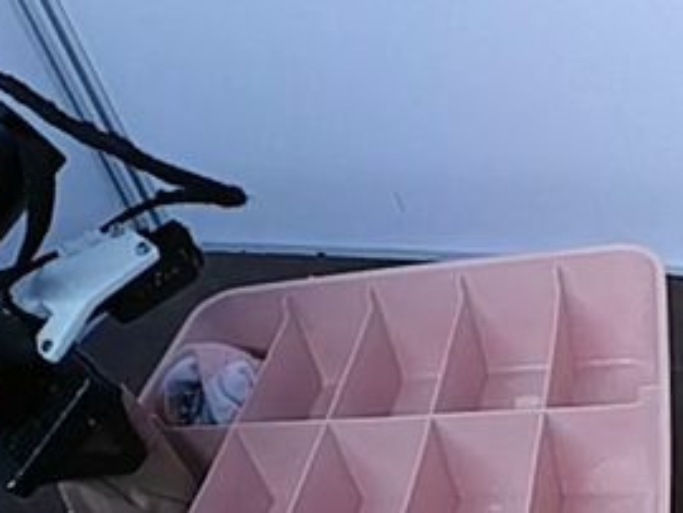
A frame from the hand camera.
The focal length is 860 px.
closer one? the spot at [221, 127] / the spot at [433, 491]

The spot at [433, 491].

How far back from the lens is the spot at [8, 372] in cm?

34.8 cm.

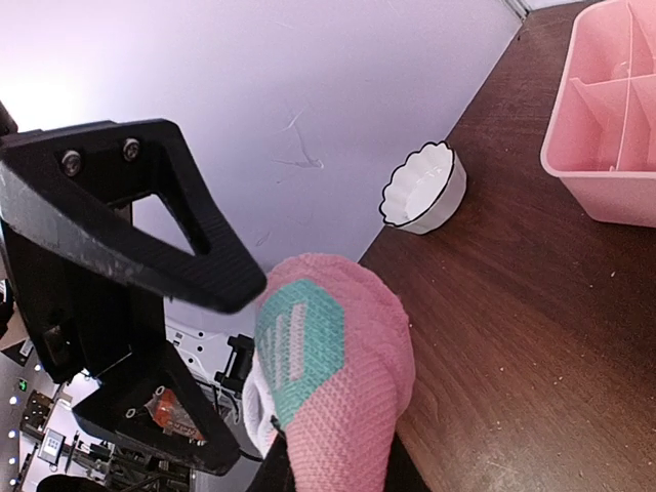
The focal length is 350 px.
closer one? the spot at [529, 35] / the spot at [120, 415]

The spot at [120, 415].

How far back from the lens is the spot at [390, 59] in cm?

52.9 cm.

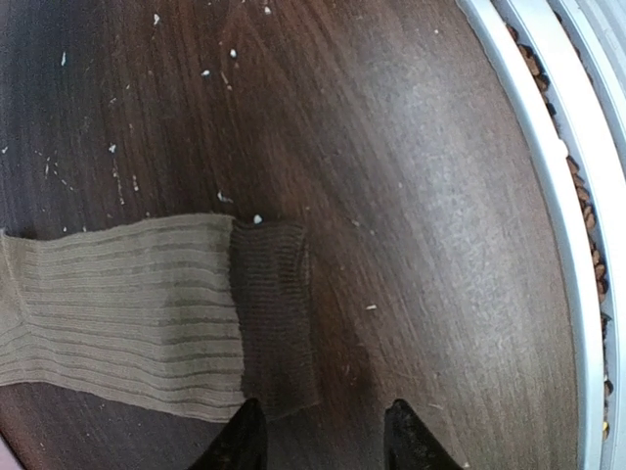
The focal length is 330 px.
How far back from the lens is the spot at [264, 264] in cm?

11.4 cm.

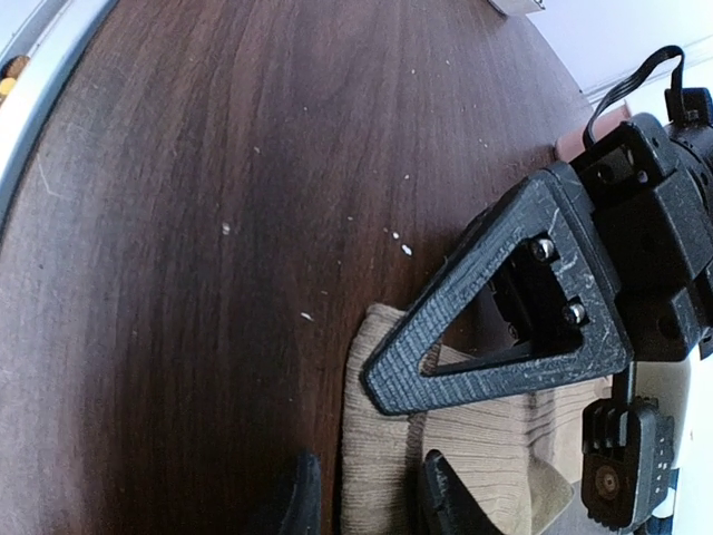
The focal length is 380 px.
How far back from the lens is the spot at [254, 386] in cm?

9.2 cm.

